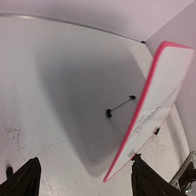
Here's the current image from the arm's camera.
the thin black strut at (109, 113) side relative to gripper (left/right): Right.
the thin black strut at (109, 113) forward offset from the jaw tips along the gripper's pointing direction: 10.7 inches.
